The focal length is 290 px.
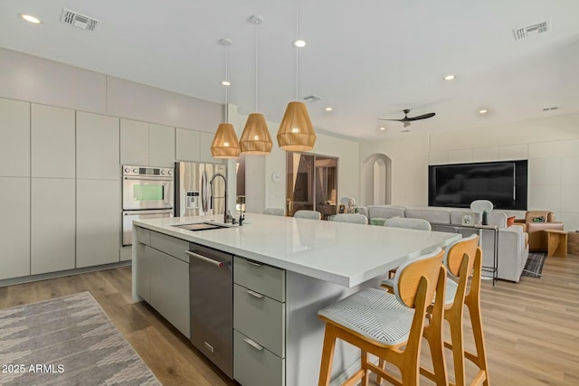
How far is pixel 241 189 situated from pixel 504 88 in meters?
5.53

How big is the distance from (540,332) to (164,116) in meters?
5.35

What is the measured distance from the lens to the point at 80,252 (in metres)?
3.93

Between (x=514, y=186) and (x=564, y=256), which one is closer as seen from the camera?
(x=564, y=256)

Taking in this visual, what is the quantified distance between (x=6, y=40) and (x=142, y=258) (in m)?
2.93

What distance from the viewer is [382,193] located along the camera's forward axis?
9.83 metres

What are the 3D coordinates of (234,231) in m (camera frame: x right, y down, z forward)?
(-0.43, 0.31, 2.25)

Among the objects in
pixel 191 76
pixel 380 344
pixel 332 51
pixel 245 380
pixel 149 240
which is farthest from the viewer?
pixel 191 76

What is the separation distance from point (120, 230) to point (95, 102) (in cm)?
186

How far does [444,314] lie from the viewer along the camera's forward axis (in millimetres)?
1505

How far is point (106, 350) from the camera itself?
2090mm

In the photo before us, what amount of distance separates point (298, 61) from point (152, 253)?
280 cm

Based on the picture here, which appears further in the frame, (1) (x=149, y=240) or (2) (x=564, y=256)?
(2) (x=564, y=256)

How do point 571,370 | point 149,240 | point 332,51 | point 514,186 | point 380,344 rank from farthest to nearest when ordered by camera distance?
point 514,186
point 332,51
point 149,240
point 571,370
point 380,344

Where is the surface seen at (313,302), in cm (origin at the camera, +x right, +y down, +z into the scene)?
(13, 58, 152)

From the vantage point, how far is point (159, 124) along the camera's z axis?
4641 millimetres

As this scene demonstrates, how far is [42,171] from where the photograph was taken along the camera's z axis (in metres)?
3.65

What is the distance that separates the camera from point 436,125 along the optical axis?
7.02 m

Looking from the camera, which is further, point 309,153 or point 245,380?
point 309,153

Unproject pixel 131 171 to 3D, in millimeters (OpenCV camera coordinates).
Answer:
(-2391, -329, 4328)

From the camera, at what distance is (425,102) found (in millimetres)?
5250

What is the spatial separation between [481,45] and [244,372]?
3920 mm

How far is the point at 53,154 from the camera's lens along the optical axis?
3.73 m
